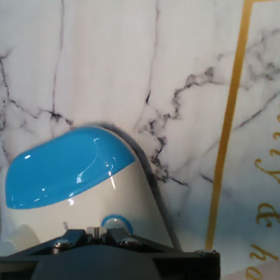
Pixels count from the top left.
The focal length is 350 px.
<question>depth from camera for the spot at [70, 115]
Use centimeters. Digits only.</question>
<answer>30.6</answer>
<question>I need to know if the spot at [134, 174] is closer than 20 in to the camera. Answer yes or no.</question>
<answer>Yes</answer>
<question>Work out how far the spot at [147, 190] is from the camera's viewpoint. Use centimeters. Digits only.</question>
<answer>27.3</answer>
